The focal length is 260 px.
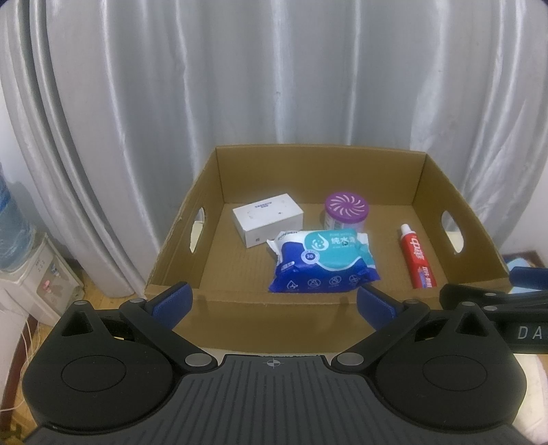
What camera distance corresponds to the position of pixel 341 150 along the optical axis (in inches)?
15.29

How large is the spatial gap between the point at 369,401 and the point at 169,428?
47mm

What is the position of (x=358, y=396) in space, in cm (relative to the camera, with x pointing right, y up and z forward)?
(2.1, -4.1, 5.2)

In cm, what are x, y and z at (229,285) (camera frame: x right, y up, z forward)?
(-5.6, -7.6, 33.4)

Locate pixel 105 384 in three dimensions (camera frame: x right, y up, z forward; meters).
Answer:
(-0.042, -0.040, 0.047)

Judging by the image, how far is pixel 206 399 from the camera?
5.1 centimetres

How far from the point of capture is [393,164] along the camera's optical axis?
1.298 ft

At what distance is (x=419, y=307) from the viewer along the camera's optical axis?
0.089 meters

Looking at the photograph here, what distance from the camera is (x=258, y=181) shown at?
43.0cm

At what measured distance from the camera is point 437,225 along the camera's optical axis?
1.176 ft

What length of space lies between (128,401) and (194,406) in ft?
0.053

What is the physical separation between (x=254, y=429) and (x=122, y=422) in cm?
3.0

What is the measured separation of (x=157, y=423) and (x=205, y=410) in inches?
0.48

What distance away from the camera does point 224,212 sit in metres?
0.438

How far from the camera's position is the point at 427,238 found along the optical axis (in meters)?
0.380

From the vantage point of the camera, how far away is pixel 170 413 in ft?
0.148
